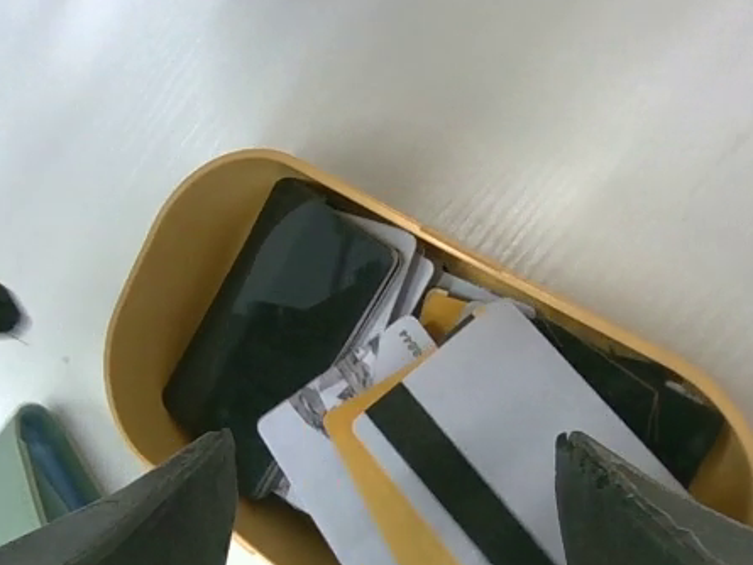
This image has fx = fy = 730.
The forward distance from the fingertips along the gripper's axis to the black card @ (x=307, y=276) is 7 cm.
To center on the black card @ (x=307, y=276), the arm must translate left.
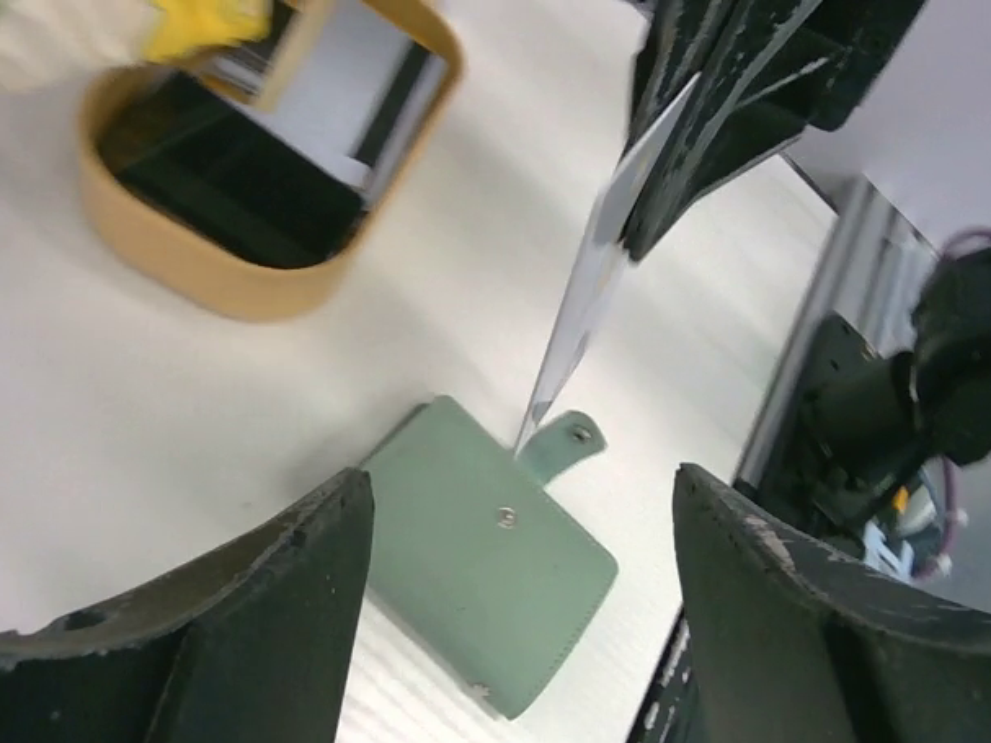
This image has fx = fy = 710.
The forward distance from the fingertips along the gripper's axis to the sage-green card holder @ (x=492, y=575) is 3 cm.
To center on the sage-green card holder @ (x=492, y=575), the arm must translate left.
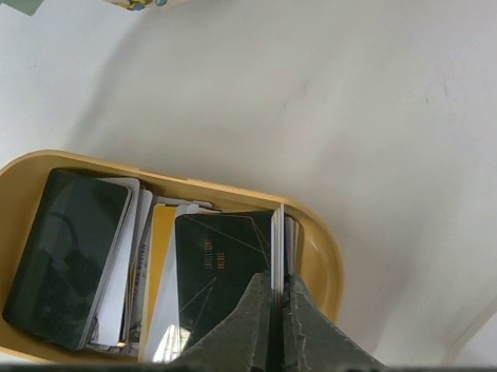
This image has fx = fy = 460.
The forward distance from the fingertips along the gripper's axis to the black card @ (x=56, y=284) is 4 cm.
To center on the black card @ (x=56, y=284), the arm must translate left.
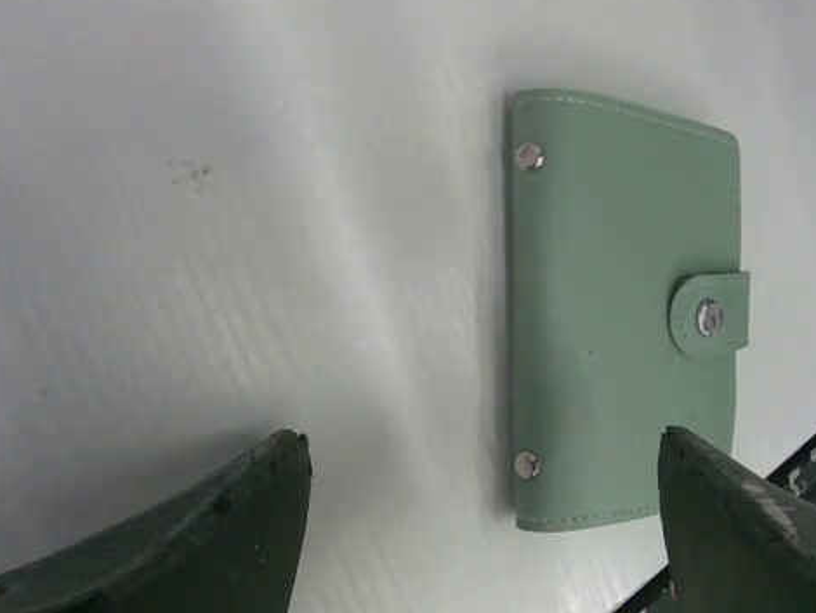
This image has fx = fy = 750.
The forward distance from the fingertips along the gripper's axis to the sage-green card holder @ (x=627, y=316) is 5 cm.
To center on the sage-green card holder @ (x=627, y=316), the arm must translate right.
